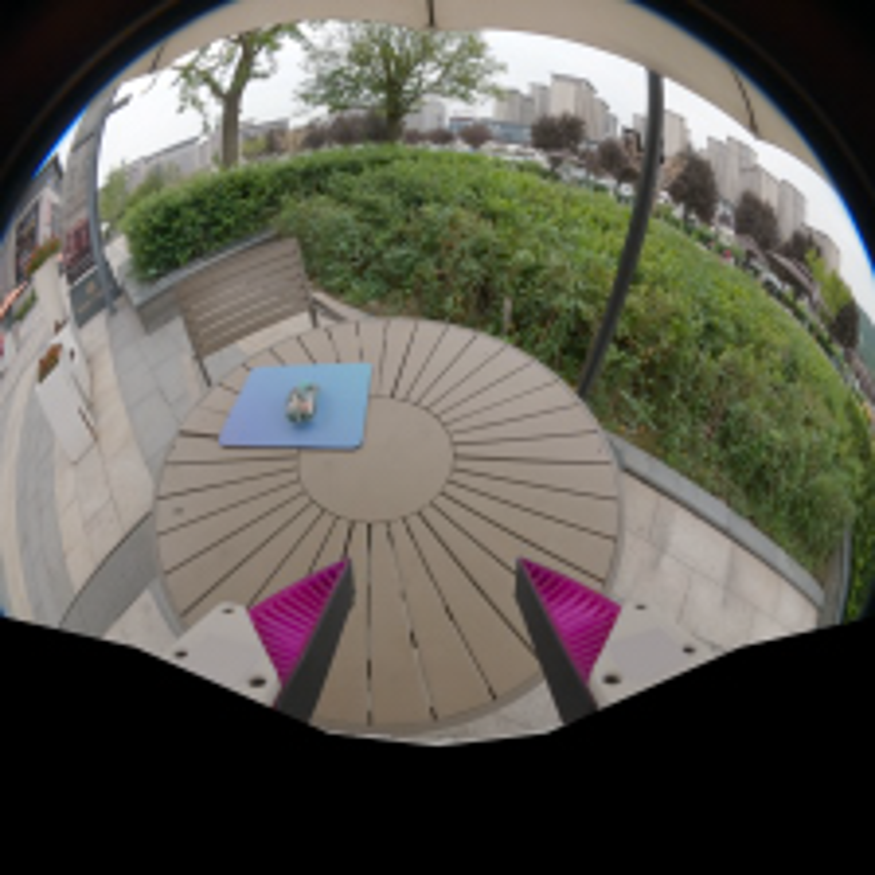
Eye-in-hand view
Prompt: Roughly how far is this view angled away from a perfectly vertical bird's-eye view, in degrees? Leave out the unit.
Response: 40

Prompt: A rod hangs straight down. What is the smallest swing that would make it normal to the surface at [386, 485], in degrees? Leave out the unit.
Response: 0

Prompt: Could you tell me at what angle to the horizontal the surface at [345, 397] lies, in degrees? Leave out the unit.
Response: 1

